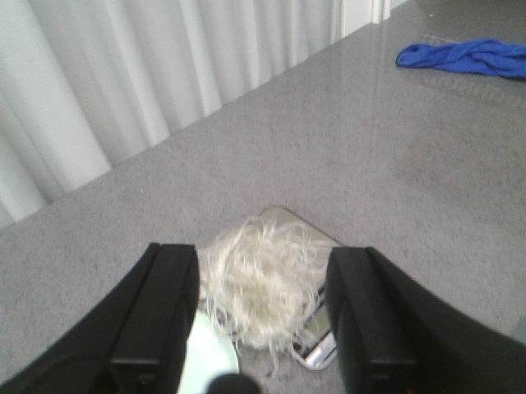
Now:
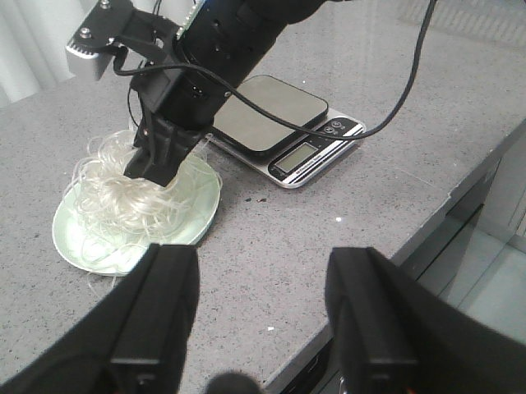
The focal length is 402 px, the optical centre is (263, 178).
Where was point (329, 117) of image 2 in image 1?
hidden
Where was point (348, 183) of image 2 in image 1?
hidden
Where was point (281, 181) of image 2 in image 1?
[304, 360]
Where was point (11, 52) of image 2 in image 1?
[12, 173]
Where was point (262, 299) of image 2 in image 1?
out of view
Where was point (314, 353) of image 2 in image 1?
out of view
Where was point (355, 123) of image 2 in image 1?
hidden
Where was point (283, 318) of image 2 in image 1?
out of view
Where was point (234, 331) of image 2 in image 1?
out of view
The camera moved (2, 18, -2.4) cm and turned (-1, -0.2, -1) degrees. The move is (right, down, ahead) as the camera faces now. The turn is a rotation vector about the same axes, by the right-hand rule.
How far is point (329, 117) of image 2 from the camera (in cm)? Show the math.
Match in image 1: hidden, so can't triangulate
Estimated depth: about 52.5 cm
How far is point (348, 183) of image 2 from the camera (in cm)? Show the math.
Match in image 1: hidden, so can't triangulate
Estimated depth: about 46.5 cm
